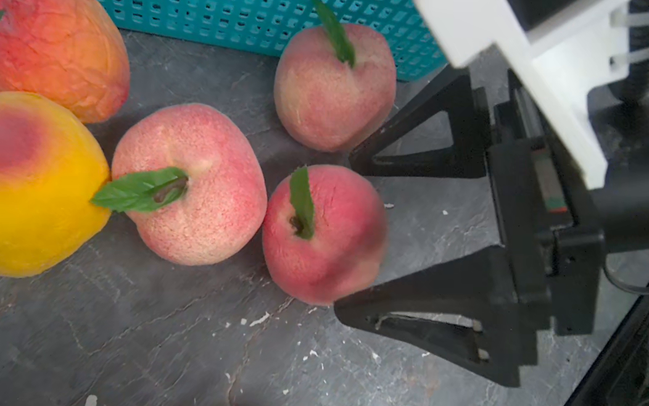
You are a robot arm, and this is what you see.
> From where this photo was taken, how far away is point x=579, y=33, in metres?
approx. 0.126 m
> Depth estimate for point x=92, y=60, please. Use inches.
approx. 8.1 in
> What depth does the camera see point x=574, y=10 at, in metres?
approx. 0.123 m
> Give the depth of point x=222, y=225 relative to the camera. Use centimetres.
approx. 19.3 cm
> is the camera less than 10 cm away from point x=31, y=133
nope
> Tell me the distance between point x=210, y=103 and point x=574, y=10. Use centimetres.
approx. 22.2 cm
